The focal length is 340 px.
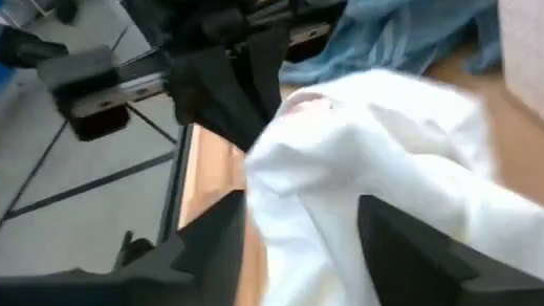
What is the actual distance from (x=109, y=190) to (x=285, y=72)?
1761 mm

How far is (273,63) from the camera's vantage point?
0.20 m

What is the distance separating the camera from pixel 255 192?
0.13 meters

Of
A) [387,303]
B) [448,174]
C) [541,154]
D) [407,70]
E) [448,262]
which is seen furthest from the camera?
[407,70]

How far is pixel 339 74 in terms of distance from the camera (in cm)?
31.8

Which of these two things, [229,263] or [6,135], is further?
[6,135]

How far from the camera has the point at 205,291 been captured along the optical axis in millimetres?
63

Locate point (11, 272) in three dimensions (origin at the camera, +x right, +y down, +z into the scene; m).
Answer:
(-1.301, 0.598, 1.684)

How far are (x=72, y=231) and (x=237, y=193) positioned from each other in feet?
6.38

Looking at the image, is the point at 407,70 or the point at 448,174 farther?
the point at 407,70

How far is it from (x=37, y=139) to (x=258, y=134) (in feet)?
10.75

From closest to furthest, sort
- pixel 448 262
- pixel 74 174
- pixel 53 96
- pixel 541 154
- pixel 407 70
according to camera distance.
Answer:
pixel 448 262 → pixel 53 96 → pixel 541 154 → pixel 407 70 → pixel 74 174

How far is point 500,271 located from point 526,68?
8.31 inches

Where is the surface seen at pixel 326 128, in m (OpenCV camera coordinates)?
(0.018, -0.008, 0.114)

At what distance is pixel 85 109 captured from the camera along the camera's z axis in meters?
0.17

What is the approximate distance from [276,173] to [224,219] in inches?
1.68

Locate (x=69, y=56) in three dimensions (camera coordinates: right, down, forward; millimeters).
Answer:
(-97, -46, 161)

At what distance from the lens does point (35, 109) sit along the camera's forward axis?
3401mm

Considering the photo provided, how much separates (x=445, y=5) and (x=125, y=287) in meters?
0.32

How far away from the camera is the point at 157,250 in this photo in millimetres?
67

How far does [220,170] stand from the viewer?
1.083ft

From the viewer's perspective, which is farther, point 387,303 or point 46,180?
point 46,180

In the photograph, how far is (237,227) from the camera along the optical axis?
8.8 cm
